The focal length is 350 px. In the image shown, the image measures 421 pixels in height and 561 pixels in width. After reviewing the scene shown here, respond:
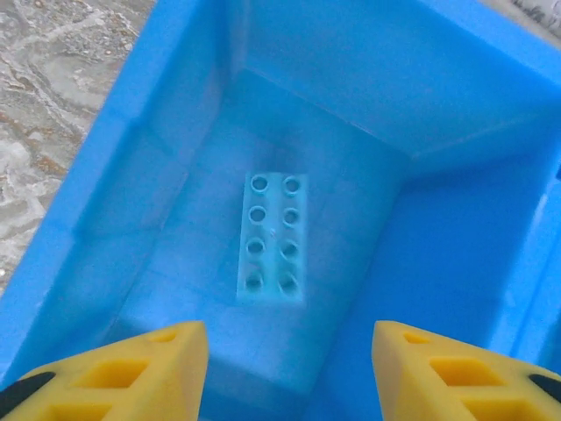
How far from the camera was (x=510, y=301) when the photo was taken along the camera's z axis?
117 mm

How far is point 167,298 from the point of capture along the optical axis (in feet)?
0.67

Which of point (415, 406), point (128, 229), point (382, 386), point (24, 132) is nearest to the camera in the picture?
point (415, 406)

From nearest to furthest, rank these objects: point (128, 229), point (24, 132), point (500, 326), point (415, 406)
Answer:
point (415, 406) < point (500, 326) < point (128, 229) < point (24, 132)

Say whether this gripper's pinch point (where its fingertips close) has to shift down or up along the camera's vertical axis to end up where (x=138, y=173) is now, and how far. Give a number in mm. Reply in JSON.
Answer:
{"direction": "up", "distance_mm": 49}

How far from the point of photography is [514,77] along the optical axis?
12.4 cm

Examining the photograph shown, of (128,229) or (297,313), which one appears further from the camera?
(297,313)

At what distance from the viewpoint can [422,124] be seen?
18.3 cm

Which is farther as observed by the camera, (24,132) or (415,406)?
(24,132)

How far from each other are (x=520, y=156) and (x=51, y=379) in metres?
0.17

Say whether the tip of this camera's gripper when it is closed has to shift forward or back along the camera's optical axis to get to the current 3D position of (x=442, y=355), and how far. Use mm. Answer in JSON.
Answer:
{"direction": "back", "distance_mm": 24}

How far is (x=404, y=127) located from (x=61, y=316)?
0.602 feet

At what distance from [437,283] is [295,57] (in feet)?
0.42

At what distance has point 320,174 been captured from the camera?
21.9cm

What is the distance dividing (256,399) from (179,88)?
184 mm

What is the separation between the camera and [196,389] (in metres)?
0.08

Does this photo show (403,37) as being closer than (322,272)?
Yes

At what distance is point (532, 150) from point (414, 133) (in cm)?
7.1

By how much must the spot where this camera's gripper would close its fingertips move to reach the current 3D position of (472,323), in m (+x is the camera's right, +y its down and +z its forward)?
(0.067, 0.006, 0.031)

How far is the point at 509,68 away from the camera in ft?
0.40

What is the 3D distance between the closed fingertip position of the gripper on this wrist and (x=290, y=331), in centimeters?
12.8

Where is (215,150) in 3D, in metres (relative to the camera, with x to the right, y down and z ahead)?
(-0.042, -0.037, 0.209)

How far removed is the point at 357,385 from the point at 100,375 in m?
0.14

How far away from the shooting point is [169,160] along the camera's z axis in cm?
15.2

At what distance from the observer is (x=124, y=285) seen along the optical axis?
0.587ft

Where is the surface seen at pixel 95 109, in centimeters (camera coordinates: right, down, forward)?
(-11.2, -6.0, 20.2)

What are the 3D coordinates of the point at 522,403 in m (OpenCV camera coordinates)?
(0.039, 0.032, 0.056)
